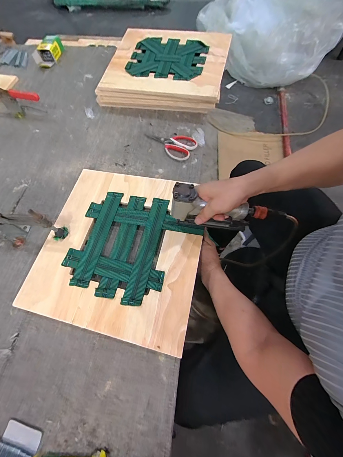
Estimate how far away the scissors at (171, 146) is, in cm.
70.6
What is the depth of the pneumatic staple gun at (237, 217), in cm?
48.5
